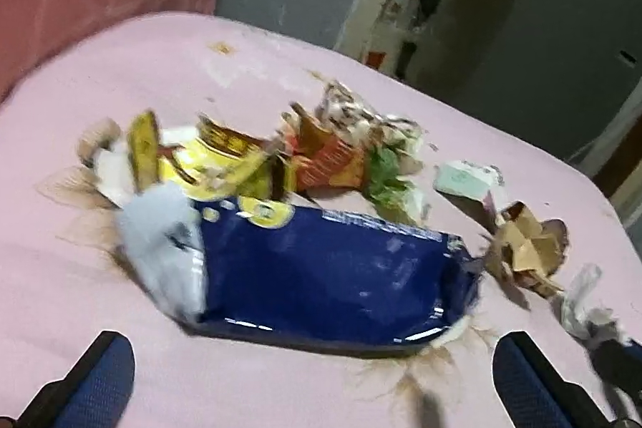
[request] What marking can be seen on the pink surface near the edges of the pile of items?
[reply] The pink surface bears a faint brownish pattern resembling flower petals.
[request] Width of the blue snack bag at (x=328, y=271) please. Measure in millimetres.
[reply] 45 millimetres
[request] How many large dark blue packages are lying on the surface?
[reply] One package.
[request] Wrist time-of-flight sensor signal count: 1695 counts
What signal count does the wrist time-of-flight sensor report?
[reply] The wrist time-of-flight sensor reports a signal count of 1695 counts.
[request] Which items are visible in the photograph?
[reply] The photograph shows a dark blue package, crumpled wrappers in yellow, red and green, a crumpled brown piece, a pale green scrap and parts of a gripper on a pink surface.
